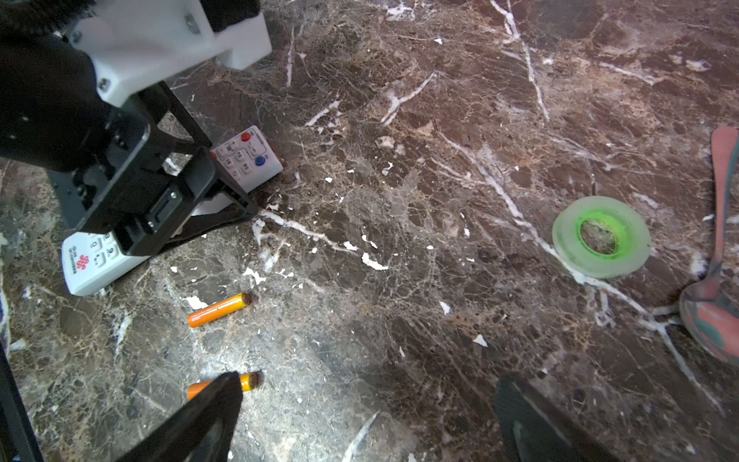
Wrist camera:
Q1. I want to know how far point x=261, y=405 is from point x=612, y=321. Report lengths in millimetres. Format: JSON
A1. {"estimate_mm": 231}

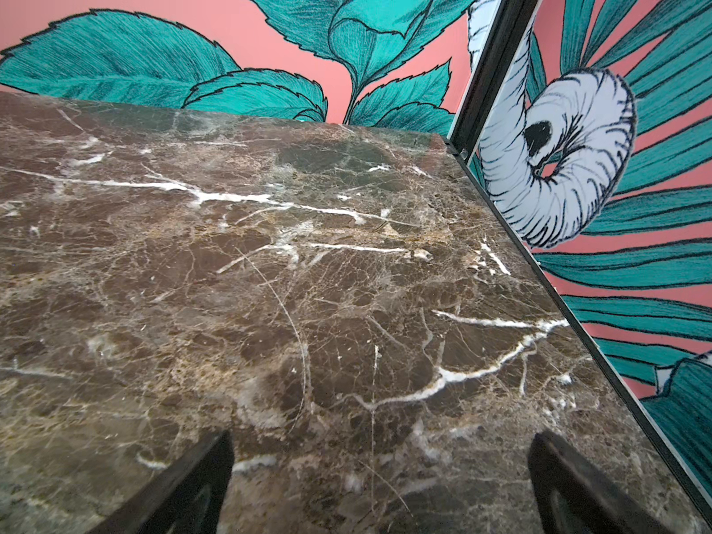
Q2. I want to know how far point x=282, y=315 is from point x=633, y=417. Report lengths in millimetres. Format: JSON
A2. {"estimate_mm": 247}

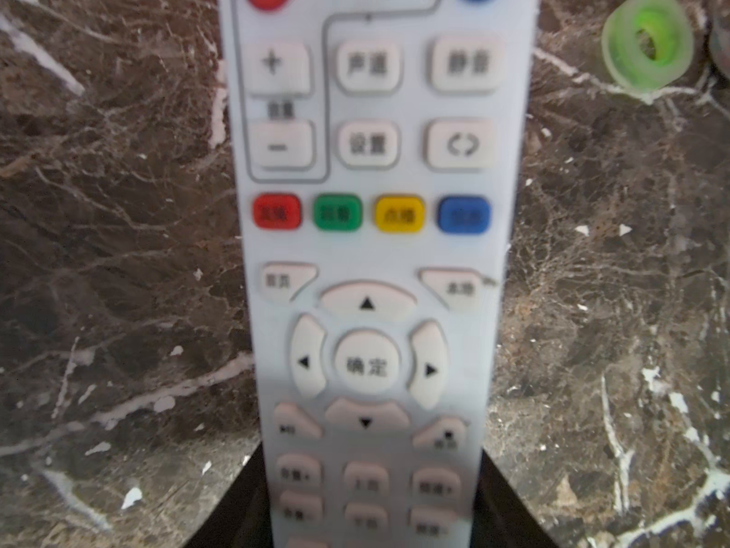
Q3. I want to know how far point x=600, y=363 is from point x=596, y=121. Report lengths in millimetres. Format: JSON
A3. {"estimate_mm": 129}

